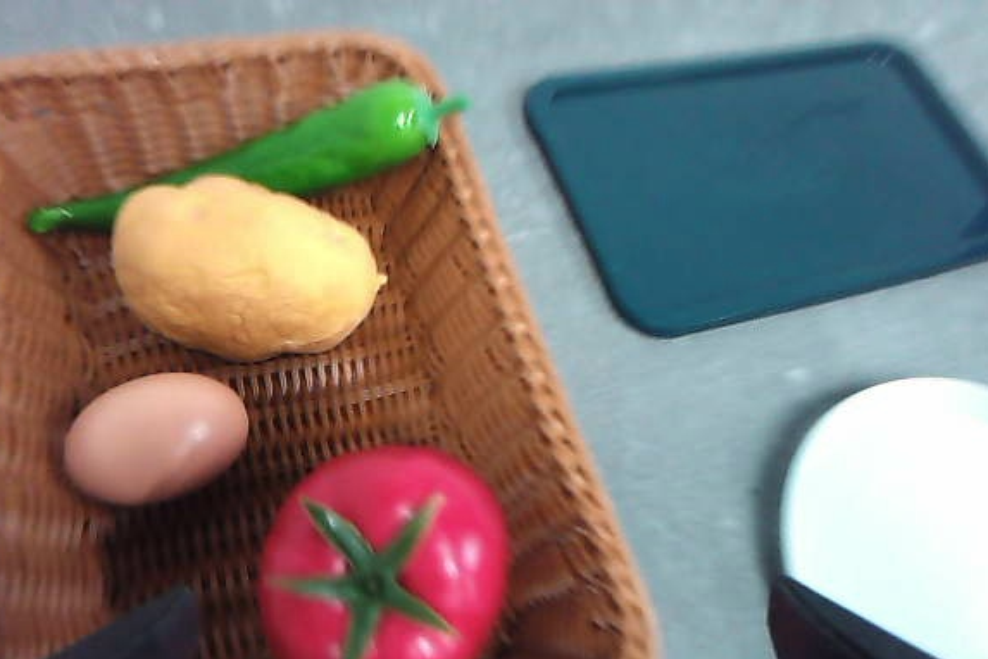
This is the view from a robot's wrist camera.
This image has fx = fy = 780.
Query: Would moving the egg at [156, 437] rightward in the camera view bring it horizontally closer to the tomato at [383, 573]?
a) yes b) no
Result: a
Query: To check whether a tray fits between them, you run a ruler from the tomato at [383, 573] toward the egg at [156, 437]. Which way in the picture does it point, right or left?
a) left b) right
Result: a
Query: A curtain is raised over the photo from its bottom edge. Which of the egg at [156, 437] or the tomato at [383, 573] gets covered first?
a) the egg b) the tomato
Result: b
